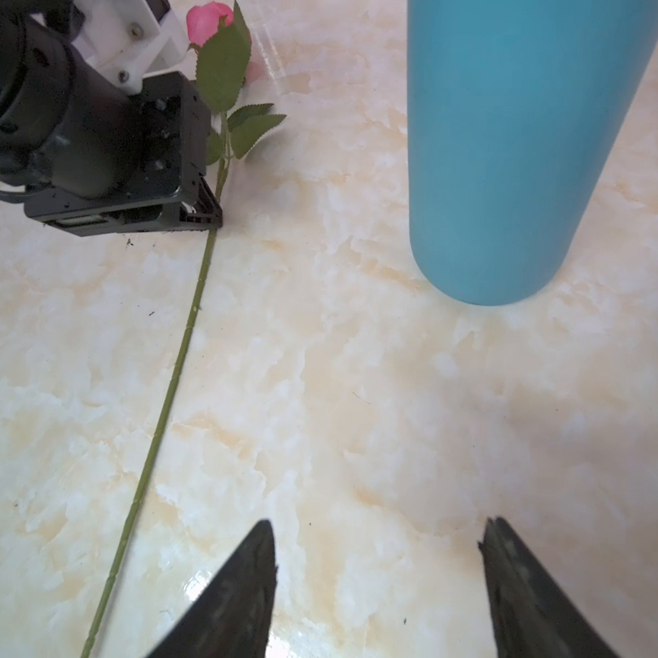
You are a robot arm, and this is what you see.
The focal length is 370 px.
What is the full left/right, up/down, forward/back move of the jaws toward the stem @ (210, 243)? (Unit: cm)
12.7 cm left, 1.4 cm up, 22.8 cm forward
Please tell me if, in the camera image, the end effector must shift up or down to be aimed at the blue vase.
up
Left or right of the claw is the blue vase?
right
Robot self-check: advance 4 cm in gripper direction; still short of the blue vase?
yes
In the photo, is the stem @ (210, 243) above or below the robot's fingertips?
above
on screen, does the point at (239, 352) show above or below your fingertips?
above
